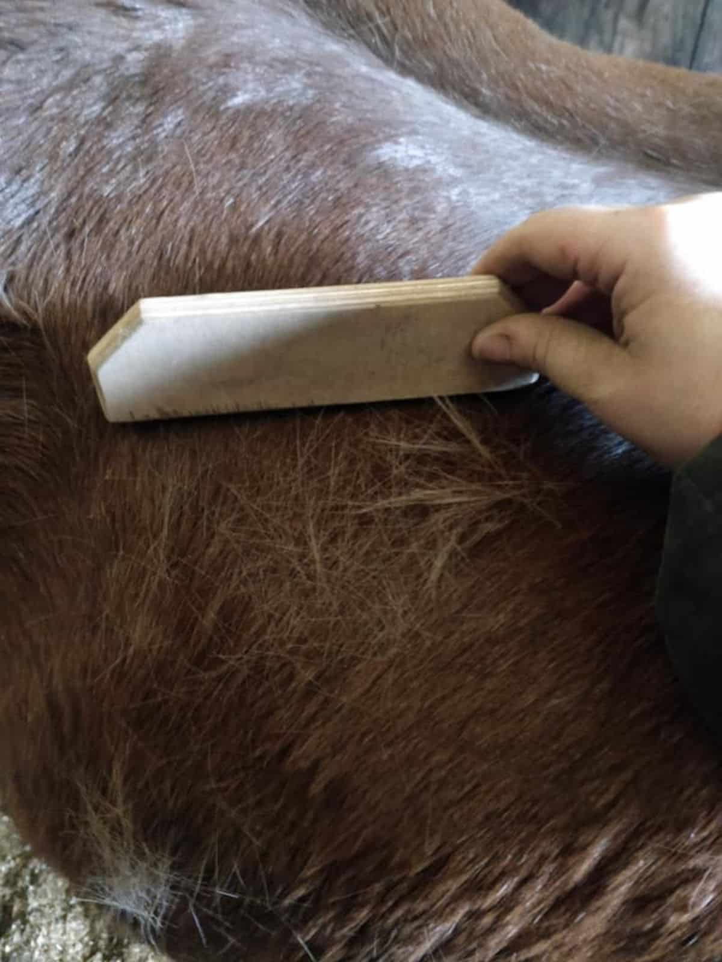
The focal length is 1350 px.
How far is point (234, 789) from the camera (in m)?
0.511
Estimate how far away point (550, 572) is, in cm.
51.1
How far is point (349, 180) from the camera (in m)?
0.572
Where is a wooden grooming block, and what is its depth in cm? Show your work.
Location: (299, 349)
Edges: (91, 368), (519, 307)
Span in the image = √((519 - 91)² + (368 - 307)²) = 432 px
Physical span ≈ 16.5 cm
Depth = focal length · physical span / span in the image = 1350 · 16.5 / 432 = 51.6 cm
